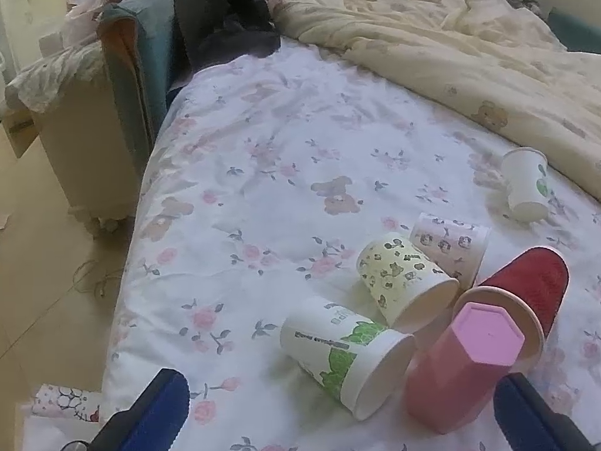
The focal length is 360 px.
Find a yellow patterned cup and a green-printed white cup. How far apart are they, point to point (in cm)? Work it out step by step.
Yellow patterned cup: at (406, 275), depth ≈ 28.0 cm
Green-printed white cup: at (346, 364), depth ≈ 22.6 cm
Difference across the image ≈ 7.4 cm
Depth difference = 28.0 − 22.6 = 5.4 cm
Straight-line distance = √(difference across the image² + depth difference²) = √(7.4² + 5.4²) = 9.2 cm
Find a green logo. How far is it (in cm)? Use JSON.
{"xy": [543, 185], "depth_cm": 40.5}
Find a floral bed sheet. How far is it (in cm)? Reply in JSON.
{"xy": [280, 198], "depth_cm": 40.6}
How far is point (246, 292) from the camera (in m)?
0.321
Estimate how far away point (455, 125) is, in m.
0.573
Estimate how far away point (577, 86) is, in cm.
67.9
